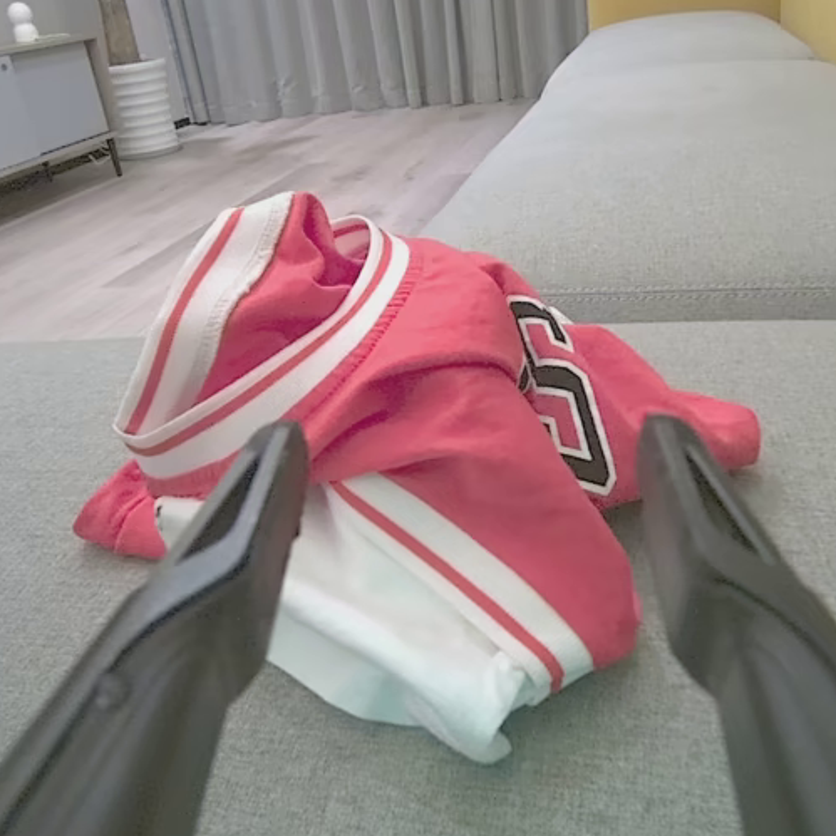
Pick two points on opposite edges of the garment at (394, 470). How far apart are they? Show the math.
Physical size ~ 16.3 cm
Edge pixels: (153, 325), (637, 616)
Size in the image = sqrt((637 - 153)**2 + (616 - 325)**2) = 565 px
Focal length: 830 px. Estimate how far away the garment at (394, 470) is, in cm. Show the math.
Distance = focal length * physical size / size in the image = 830 * 16.3 / 565 = 23.9 cm
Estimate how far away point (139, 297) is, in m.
1.79
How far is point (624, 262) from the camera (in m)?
0.64
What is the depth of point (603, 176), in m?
0.78
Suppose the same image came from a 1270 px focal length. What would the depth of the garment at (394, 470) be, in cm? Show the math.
Distance = focal length * physical size / size in the image = 1270 * 16.3 / 565 = 36.6 cm
